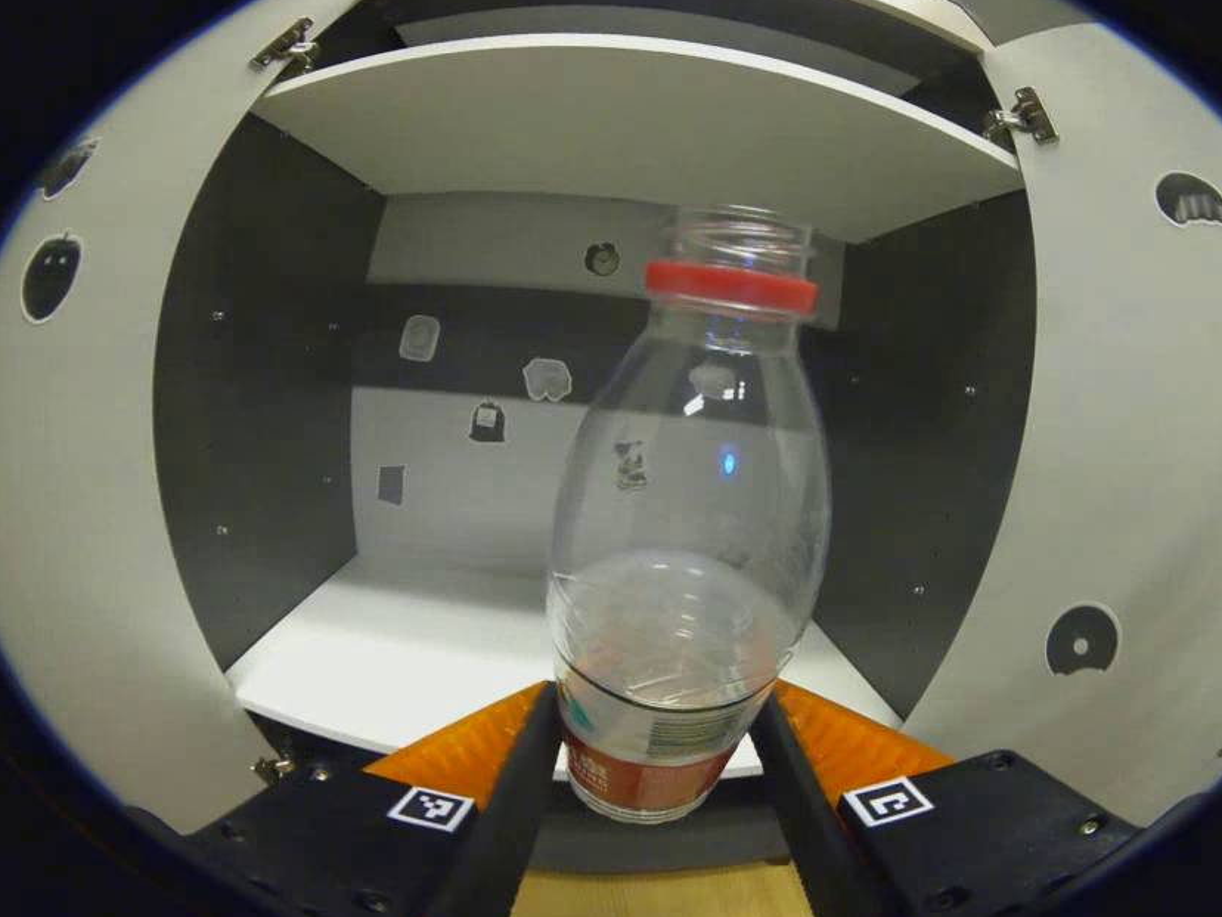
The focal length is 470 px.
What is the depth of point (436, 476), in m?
0.45
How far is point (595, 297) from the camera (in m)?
0.43
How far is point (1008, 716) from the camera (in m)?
0.16
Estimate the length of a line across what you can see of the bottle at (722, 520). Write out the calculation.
Real span: about 5.1 cm
Opposite edges: (557, 505), (828, 530)
Span in pixels = sqrt((828 - 557)^2 + (530 - 505)^2) = 272 px
